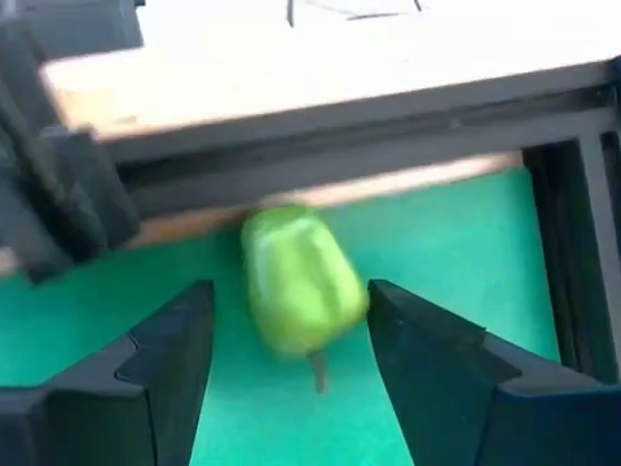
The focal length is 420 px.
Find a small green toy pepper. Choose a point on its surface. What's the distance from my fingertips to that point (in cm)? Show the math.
Where the fingertips would meet: pixel (304, 305), depth ≈ 10.9 cm
Small green toy pepper: pixel (300, 285), depth ≈ 9.8 cm
Forward = object depth - fingertip depth = 9.8 - 10.9 = -1.1 cm
Right of the fingertips ≈ -0.2 cm
Down from the fingertips ≈ -0.7 cm
Distance = √(forward² + right² + down²) = √((-1.1)² + (-0.2)² + (-0.7)²) = 1.3 cm
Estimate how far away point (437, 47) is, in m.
0.119
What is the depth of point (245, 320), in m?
0.120
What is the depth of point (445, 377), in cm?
7.5
